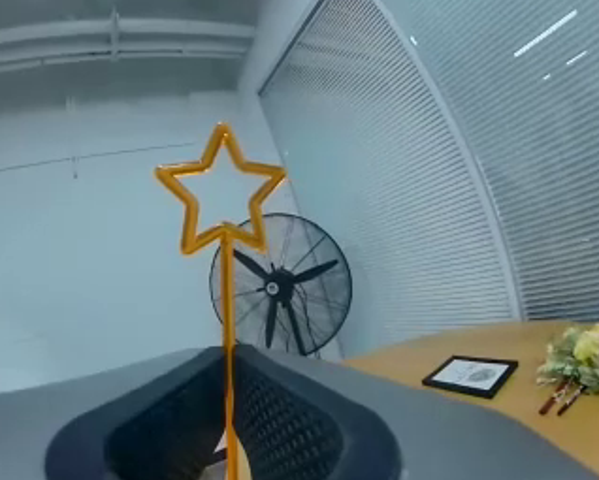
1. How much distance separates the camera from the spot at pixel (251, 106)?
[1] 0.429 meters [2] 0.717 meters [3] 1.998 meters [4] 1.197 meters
3
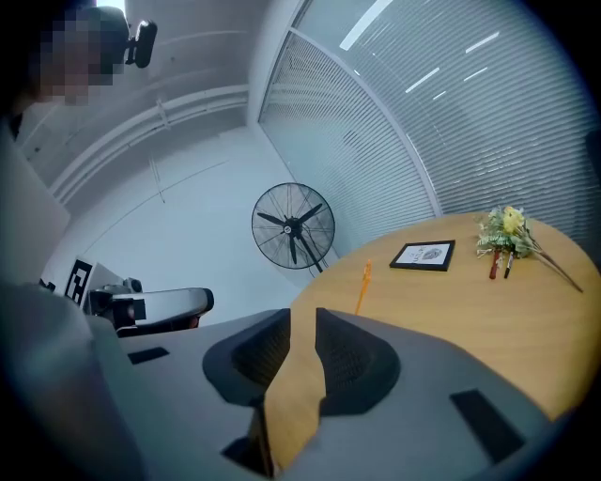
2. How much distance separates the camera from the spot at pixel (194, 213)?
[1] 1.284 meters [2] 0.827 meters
1
